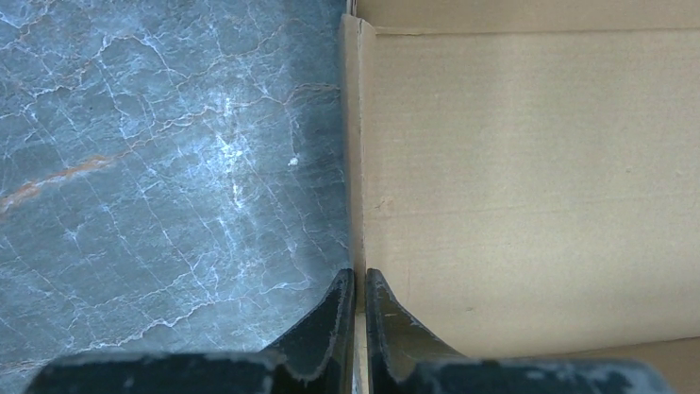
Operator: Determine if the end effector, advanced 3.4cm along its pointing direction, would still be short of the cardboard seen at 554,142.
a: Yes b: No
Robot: a
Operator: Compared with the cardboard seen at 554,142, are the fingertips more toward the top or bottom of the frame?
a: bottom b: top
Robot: a
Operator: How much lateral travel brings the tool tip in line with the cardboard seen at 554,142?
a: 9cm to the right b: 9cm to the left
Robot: a
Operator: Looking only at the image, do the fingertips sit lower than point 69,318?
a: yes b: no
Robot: b
